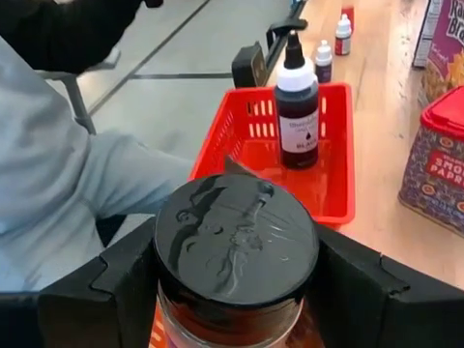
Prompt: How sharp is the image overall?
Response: Somewhat soft and slightly blurry

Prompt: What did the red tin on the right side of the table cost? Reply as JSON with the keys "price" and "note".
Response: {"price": null, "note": "The price can't be told from the photo."}

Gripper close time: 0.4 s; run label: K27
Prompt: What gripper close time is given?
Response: 0.4 s

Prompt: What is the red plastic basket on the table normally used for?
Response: It is normally used for holding and organizing small items.

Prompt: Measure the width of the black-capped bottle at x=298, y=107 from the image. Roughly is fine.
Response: The black-capped bottle at x=298, y=107: about 3cm.

